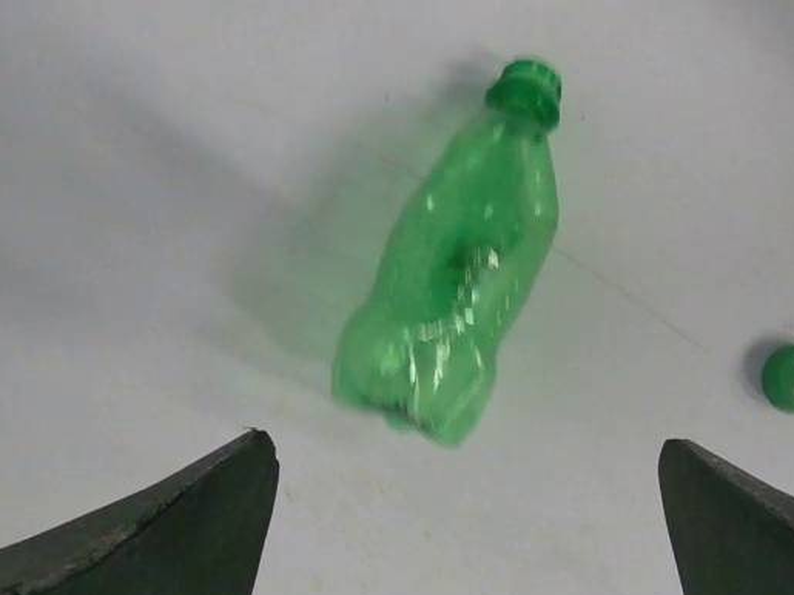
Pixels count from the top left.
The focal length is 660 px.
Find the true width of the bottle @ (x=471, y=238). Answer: 5.7 cm
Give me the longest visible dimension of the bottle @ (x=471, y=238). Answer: 15.6 cm
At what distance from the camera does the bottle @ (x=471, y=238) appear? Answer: 24.4 cm
